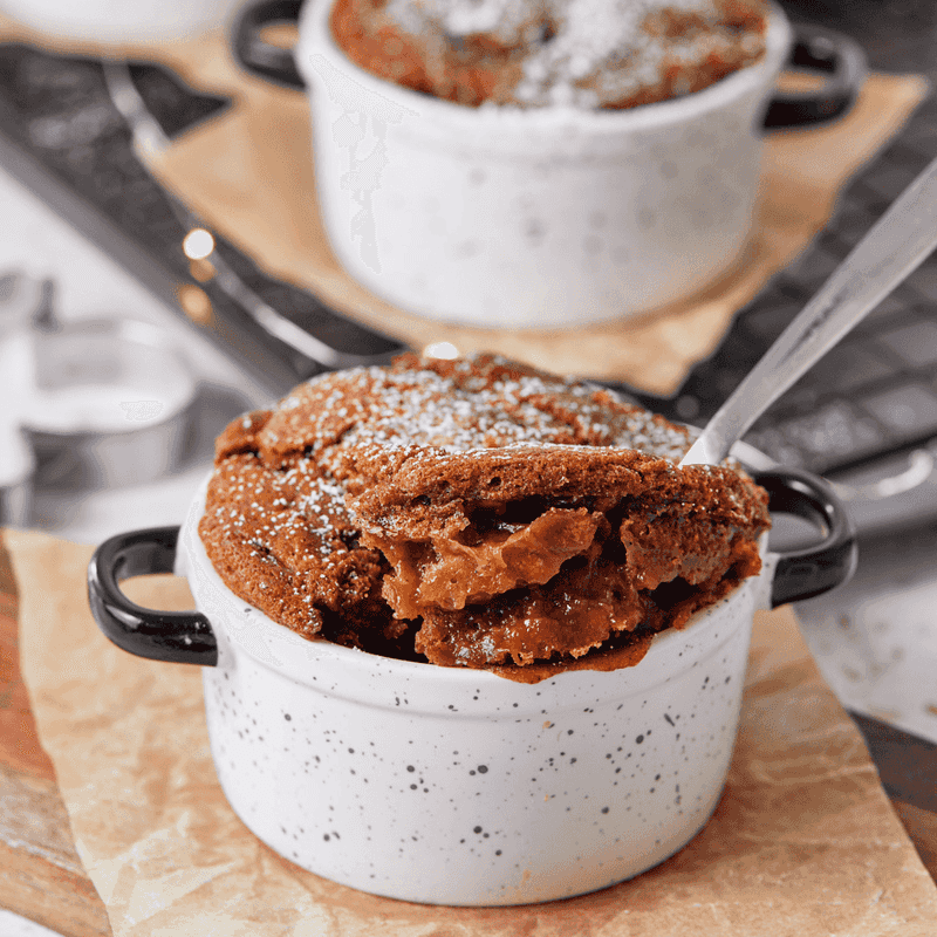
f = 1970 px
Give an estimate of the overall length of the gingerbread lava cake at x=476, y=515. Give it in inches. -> Approx. 3.6 in
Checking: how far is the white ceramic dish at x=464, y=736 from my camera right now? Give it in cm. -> Approx. 32.3 cm
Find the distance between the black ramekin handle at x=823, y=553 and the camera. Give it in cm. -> Approx. 35.3 cm
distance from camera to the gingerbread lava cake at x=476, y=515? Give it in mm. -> Approx. 317 mm
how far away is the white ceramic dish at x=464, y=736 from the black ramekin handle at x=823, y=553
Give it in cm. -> Approx. 7.6 cm
